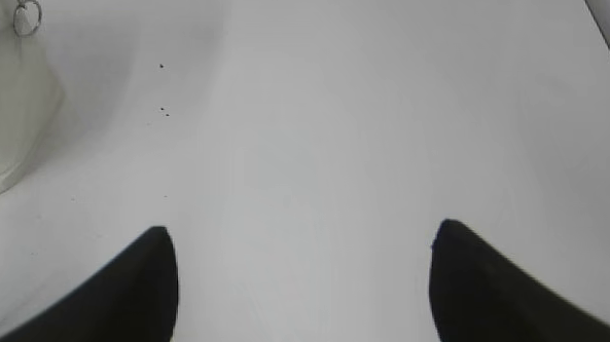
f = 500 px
The distance from the fingertips to the bag located at (6, 98) is 32 centimetres.
